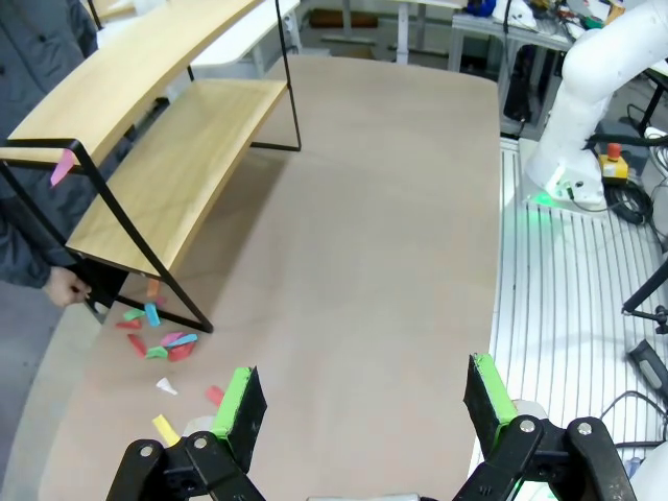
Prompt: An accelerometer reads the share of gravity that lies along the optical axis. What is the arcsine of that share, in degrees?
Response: 56

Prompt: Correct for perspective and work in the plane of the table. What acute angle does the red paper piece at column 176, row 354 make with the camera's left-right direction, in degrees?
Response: 23

